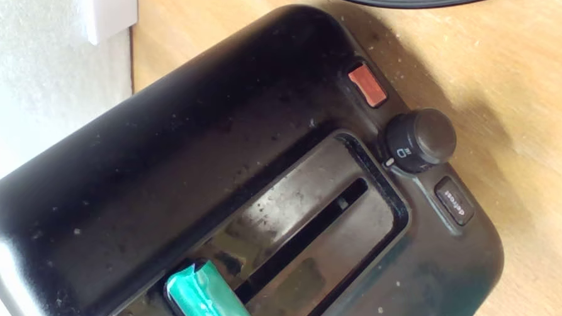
Operator: What depth does the camera see the point at (x=106, y=287) at?
Robot: about 16.7 centimeters
Operator: What depth does the camera see the point at (x=50, y=282) at?
Robot: about 16.2 centimeters
Operator: What depth does the camera see the point at (x=158, y=294) at?
Robot: about 17.4 centimeters
